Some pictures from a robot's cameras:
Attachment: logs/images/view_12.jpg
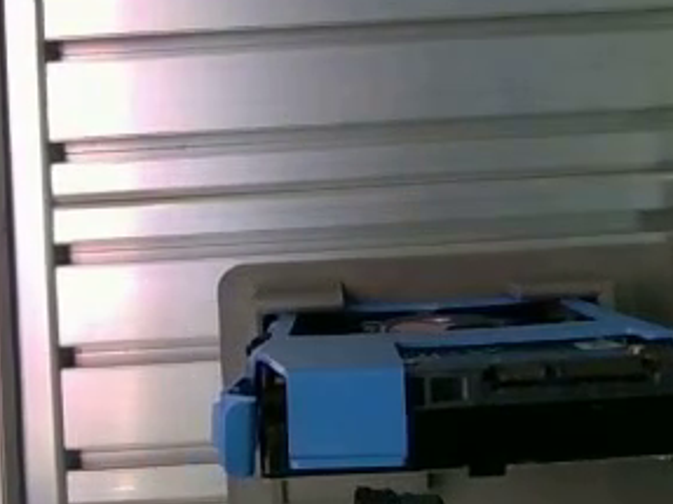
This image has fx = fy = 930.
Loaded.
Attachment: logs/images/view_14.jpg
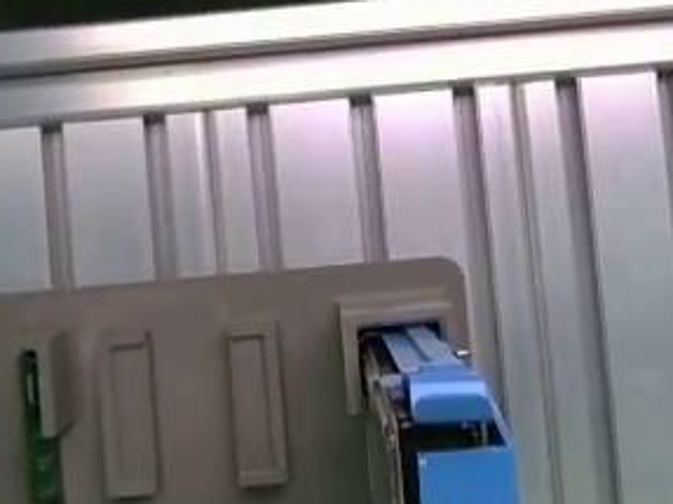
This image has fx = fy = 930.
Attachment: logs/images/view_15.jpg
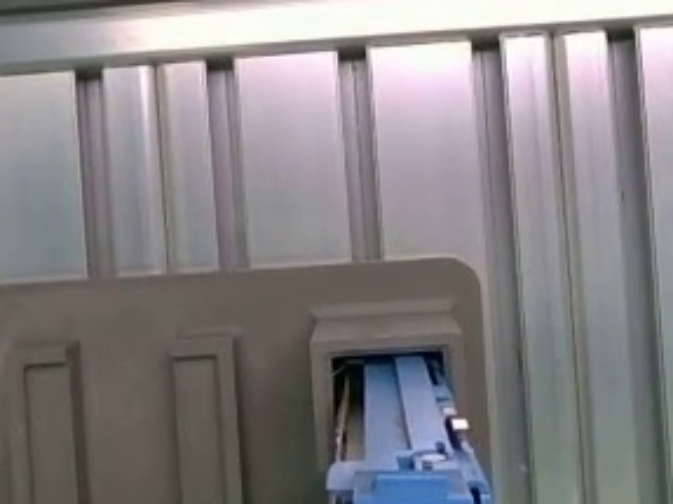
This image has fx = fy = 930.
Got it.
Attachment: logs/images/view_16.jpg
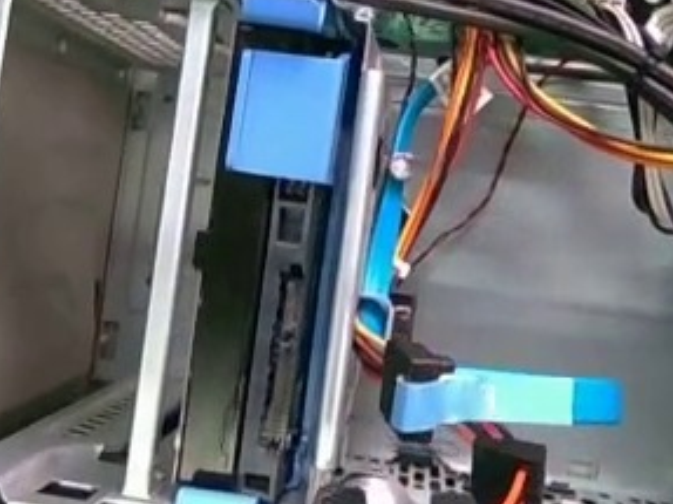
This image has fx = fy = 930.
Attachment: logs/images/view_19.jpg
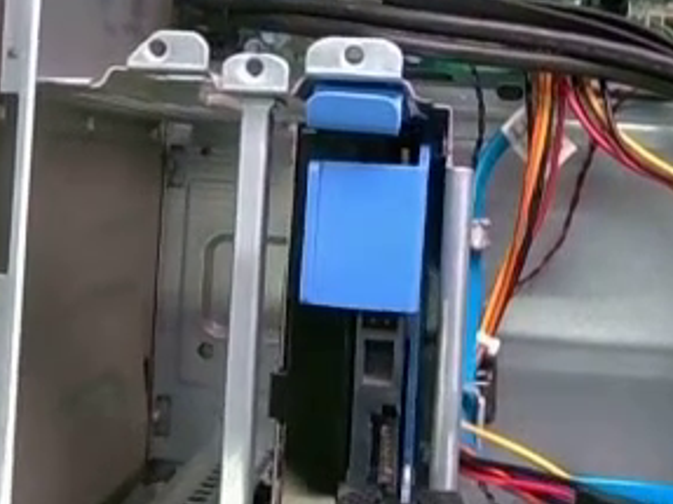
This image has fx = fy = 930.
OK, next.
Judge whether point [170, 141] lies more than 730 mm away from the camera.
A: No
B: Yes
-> A
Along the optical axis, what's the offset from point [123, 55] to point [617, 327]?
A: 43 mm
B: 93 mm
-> A
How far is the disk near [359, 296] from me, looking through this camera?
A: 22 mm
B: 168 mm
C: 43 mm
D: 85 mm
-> B
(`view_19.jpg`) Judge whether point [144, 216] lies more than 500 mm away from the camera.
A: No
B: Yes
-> A
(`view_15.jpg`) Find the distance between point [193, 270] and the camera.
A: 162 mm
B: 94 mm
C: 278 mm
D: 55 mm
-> C
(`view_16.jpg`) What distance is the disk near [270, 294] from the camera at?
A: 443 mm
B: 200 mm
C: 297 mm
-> B
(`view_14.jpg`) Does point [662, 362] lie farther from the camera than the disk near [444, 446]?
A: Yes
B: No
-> A
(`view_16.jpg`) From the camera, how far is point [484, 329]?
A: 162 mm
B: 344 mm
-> B
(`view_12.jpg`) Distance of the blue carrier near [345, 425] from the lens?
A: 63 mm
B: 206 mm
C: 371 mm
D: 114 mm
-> B
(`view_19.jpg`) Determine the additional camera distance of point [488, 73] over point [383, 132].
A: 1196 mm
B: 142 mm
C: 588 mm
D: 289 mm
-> B
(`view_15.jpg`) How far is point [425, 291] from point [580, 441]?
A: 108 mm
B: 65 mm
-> B
